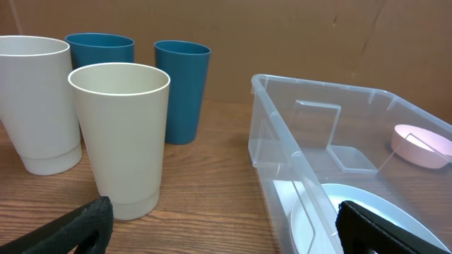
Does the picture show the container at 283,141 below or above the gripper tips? above
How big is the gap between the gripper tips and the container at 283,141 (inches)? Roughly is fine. 6 inches
